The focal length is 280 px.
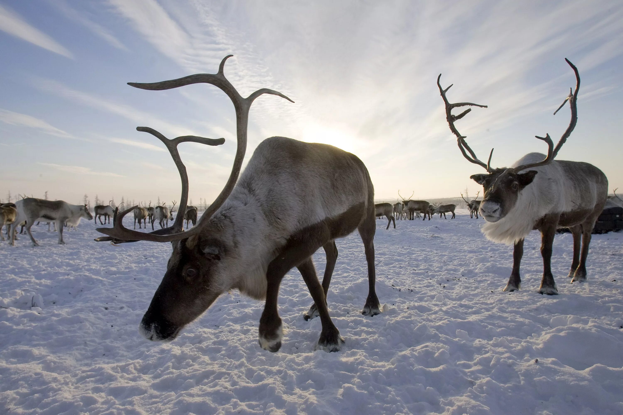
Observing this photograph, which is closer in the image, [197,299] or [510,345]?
[197,299]

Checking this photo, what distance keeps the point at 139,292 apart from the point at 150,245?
25.5 feet

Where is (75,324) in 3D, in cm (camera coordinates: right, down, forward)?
(-302, 150, 353)

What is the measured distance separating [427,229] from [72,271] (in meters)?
16.8

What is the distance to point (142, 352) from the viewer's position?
2852 mm

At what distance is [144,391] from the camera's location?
2145 mm

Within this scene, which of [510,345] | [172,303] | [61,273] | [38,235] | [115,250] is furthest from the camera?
[38,235]

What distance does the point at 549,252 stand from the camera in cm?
435

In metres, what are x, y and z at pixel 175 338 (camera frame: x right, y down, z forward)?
(-1.07, 1.03, 2.18)

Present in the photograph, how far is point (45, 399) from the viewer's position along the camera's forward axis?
202 centimetres

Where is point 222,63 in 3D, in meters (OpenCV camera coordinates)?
(-0.75, -1.22, 2.33)

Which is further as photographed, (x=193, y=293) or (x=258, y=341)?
(x=258, y=341)

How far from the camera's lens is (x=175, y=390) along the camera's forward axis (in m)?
2.18

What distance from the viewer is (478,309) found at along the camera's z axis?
11.9 feet

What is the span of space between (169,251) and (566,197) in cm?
1130

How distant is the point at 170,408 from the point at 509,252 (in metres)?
9.16

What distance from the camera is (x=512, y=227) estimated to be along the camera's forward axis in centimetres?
449

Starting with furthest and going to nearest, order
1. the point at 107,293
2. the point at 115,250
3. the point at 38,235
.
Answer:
the point at 38,235 > the point at 115,250 > the point at 107,293

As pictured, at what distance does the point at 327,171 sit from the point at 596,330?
9.93ft

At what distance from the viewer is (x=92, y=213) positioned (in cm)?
5694

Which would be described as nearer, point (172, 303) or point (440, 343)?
point (172, 303)

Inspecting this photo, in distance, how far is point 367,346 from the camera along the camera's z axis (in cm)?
271

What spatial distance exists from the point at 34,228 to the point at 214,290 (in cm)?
2681
